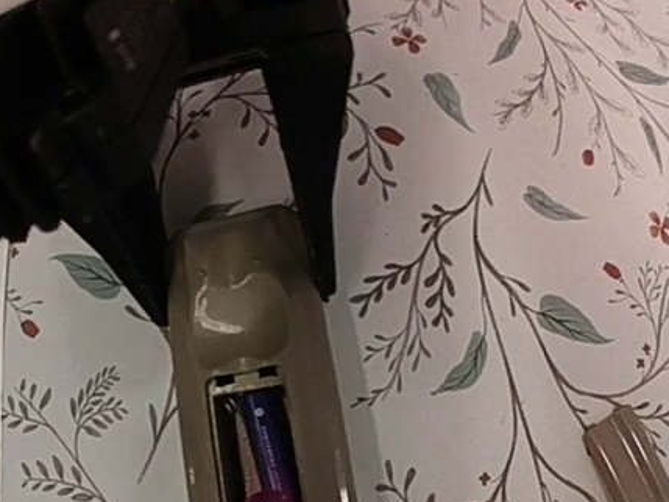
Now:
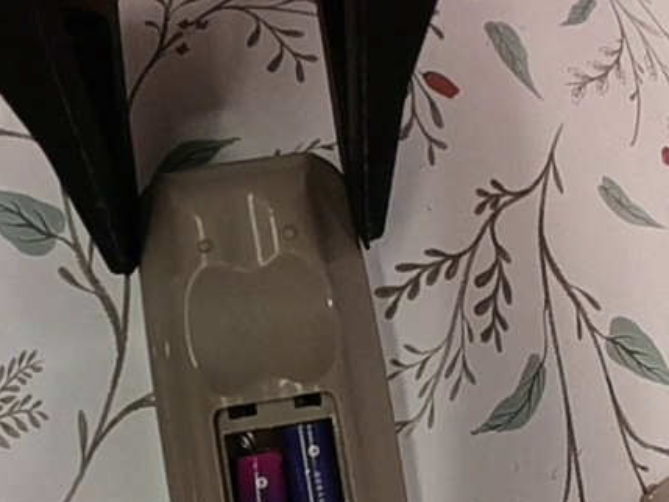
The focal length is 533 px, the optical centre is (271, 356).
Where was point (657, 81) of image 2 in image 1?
[578, 94]
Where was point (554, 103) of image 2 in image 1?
[483, 133]
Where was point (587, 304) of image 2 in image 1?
[518, 289]
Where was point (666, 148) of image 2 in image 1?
[587, 151]
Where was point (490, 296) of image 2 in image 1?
[437, 293]
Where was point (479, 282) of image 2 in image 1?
[428, 283]
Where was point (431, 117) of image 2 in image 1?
[383, 164]
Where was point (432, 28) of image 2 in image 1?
[381, 89]
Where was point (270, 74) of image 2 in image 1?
[260, 147]
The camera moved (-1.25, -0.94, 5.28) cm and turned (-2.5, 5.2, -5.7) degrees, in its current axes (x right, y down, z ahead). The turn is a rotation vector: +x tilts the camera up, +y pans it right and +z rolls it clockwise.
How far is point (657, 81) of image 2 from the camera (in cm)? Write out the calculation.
Same point in image 1: (578, 94)
Lens distortion: too large to triangulate
Estimated depth ≈ 14.1 cm
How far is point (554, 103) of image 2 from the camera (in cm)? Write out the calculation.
Same point in image 1: (483, 133)
Lens distortion: too large to triangulate
Estimated depth ≈ 13.7 cm
